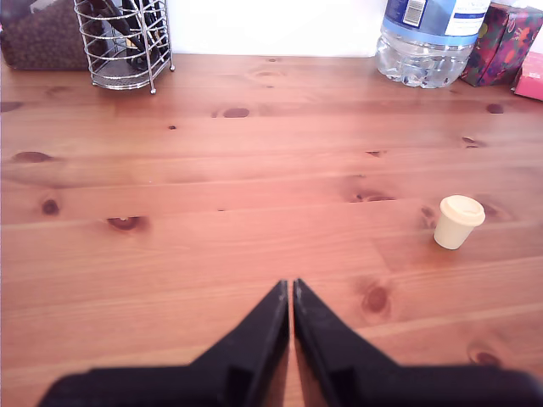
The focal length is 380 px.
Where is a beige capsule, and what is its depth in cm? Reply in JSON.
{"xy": [458, 220], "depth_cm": 32.9}
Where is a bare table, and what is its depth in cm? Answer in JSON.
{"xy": [213, 238], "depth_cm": 34.1}
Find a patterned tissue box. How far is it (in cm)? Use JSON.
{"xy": [508, 43], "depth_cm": 63.0}
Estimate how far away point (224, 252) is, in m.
0.329
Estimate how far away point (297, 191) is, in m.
0.404
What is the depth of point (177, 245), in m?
0.331
